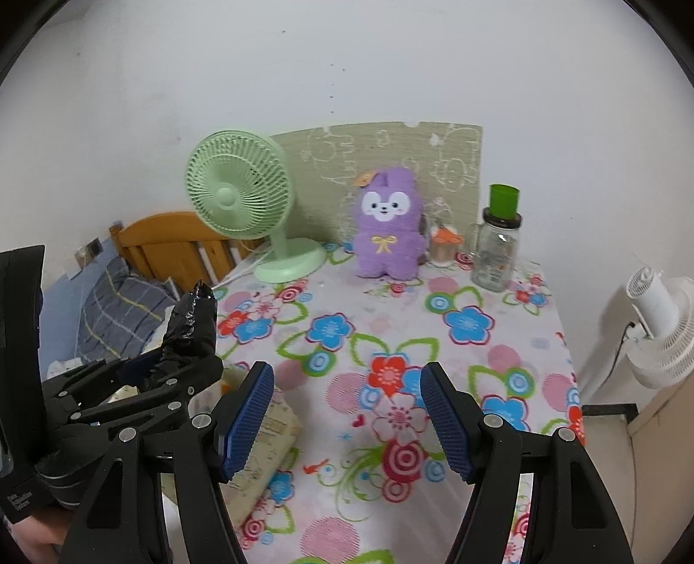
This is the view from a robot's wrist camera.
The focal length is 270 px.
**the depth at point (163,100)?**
Depth: 55.3 cm.

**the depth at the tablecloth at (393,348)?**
Depth: 37.9 cm.

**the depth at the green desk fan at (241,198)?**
Depth: 41.3 cm.

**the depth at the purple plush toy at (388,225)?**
Depth: 48.5 cm.

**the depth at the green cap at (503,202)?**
Depth: 37.0 cm.

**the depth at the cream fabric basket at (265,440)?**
Depth: 21.6 cm.

